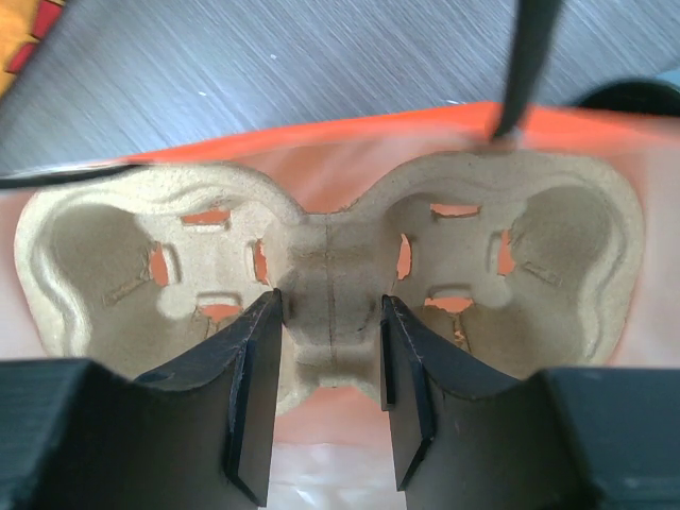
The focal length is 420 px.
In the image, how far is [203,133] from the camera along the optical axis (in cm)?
38.0

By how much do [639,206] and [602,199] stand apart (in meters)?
0.011

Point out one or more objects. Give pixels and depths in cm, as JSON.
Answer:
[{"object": "pulp cup carrier", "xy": [509, 256], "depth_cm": 18.1}]

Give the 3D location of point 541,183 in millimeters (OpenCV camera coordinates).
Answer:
(62, -22, 129)

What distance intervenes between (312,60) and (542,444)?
373 mm

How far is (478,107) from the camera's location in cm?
33.6

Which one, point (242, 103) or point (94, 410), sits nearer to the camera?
point (94, 410)

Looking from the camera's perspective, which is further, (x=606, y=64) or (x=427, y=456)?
(x=606, y=64)

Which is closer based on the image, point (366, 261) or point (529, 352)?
point (366, 261)

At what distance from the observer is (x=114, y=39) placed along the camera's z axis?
1.257 feet

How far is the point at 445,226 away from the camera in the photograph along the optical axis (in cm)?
17.3

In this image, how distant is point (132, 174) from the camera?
4.95 inches

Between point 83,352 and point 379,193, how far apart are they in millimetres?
118

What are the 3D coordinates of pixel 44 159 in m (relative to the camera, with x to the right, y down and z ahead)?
(-0.294, -0.093, 0.406)

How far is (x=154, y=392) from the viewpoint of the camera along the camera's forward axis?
1.76 inches

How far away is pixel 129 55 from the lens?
38.3 centimetres

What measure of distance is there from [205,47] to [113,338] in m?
0.310

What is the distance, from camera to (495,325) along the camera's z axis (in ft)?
0.597
